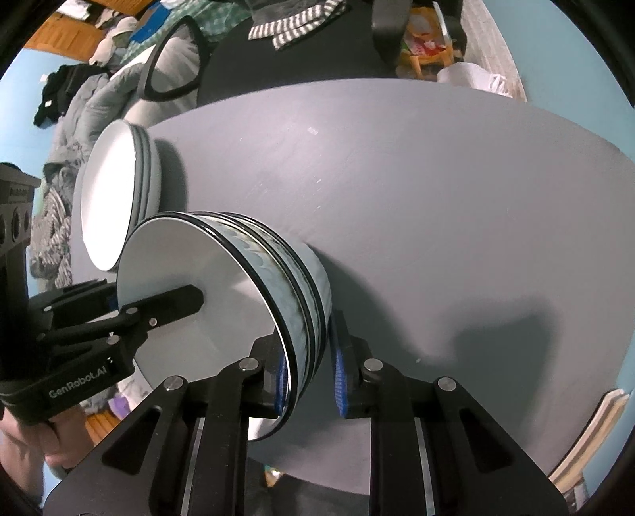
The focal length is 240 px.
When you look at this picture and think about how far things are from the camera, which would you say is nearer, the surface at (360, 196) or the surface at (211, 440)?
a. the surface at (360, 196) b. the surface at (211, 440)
b

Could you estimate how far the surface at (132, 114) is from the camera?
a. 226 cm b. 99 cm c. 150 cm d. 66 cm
d

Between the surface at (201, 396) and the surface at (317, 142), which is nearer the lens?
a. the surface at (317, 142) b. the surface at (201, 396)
b

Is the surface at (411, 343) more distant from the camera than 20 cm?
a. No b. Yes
a

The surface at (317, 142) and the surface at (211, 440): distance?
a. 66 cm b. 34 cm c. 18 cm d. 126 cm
c

